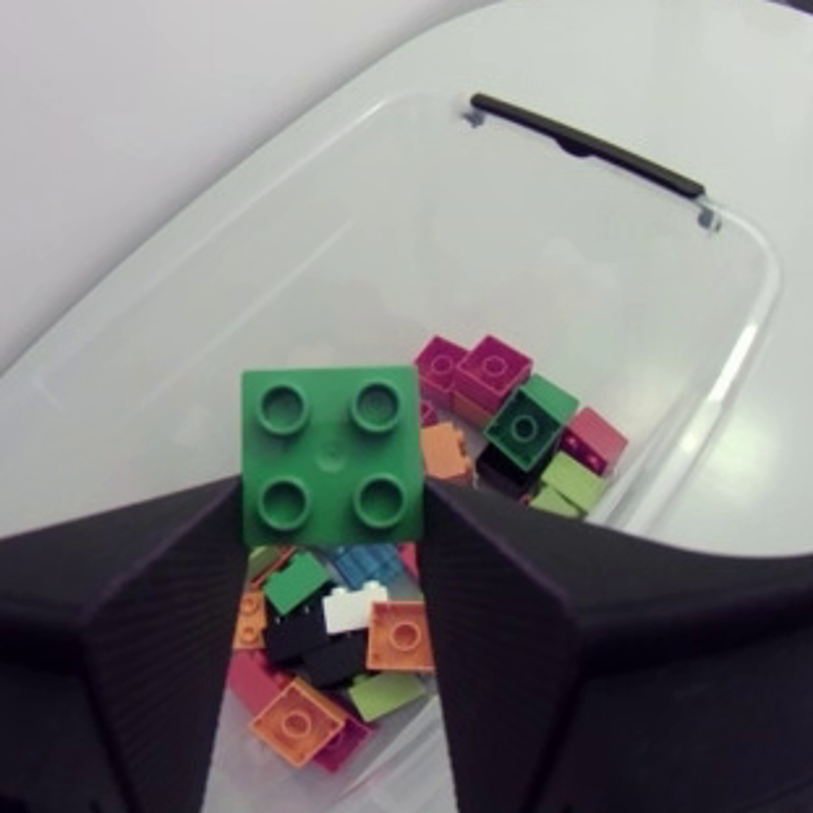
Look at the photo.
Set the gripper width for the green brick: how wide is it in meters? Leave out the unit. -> 0.031
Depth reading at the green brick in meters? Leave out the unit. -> 0.100
